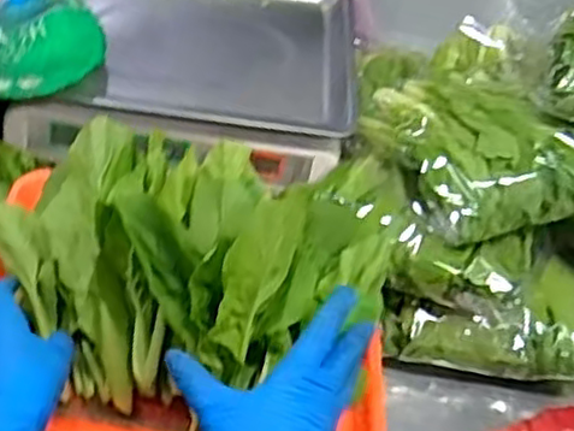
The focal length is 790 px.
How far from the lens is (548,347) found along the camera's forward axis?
0.726 metres

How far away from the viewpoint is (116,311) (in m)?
0.515

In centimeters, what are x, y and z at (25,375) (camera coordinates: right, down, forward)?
(-15.0, 9.2, 43.4)

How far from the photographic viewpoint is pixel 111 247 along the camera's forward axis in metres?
0.503

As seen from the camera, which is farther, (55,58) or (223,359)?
(55,58)

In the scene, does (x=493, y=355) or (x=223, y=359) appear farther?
(x=493, y=355)

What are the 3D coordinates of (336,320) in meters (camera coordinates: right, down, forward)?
(0.028, 0.066, 0.511)

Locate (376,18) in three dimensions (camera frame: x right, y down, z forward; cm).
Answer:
(10.9, -25.9, 108.9)

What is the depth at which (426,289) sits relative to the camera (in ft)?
2.311

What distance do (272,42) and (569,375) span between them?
426 millimetres

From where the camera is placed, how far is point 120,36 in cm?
81.4

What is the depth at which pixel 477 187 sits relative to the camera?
0.691m

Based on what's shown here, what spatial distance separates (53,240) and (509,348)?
1.334ft

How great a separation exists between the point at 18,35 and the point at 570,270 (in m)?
0.578

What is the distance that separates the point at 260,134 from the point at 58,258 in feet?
1.049

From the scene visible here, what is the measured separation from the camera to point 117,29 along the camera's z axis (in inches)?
32.21

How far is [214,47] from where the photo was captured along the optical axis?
2.759ft

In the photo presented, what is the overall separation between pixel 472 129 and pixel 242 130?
209 millimetres

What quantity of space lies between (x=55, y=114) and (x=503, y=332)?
0.456m

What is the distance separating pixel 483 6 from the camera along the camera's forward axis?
1155mm
